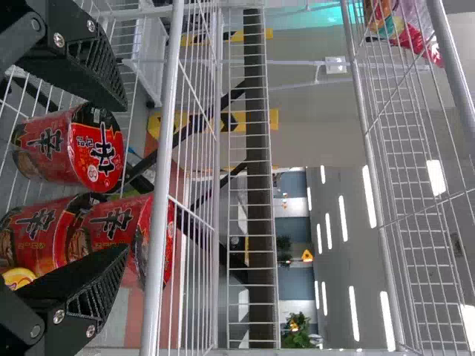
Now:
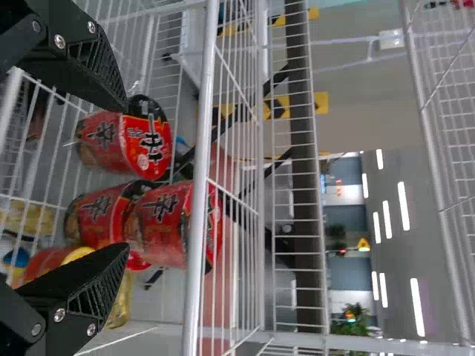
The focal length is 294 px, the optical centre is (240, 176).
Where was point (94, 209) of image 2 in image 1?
[33, 224]
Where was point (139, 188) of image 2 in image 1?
[88, 201]
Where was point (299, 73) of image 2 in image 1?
[256, 91]
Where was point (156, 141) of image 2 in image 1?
[107, 151]
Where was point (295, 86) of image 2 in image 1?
[251, 103]
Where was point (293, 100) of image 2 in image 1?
[249, 116]
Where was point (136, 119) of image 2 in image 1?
[86, 127]
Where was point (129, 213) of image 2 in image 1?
[75, 229]
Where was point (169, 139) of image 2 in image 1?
[121, 150]
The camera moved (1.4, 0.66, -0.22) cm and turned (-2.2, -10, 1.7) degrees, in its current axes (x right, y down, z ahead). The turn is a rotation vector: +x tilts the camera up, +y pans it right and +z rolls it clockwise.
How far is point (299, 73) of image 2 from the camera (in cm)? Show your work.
Same point in image 1: (256, 91)
Lens distortion: small
Corrected for the turn = (256, 91) rotated by (2.2, 10, -1.7) degrees = (306, 75)
Disparity in x = 306 - 299 = 7 px, too small to triangulate
Depth ~ 56.4 cm
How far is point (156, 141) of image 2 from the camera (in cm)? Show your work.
Same point in image 1: (107, 151)
Lens distortion: small
Corrected for the turn = (107, 151) rotated by (2.2, 10, -1.7) degrees = (164, 144)
Disparity in x = 164 - 156 = 8 px, too small to triangulate
Depth ~ 50.8 cm
